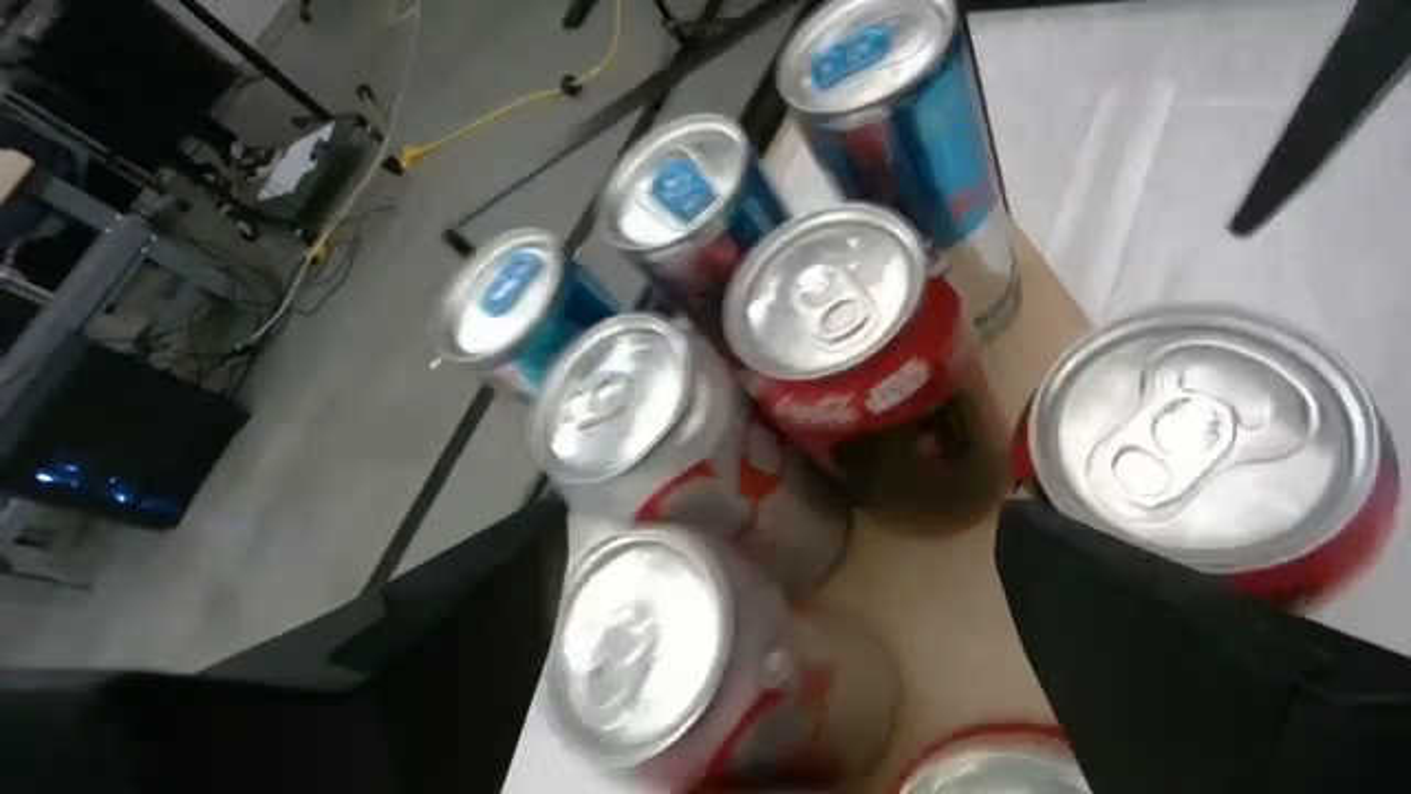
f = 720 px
**Question:** Does the red Coca-Cola can located at (849, 334) fit in 42mm of space side to side?
**Answer:** Nope

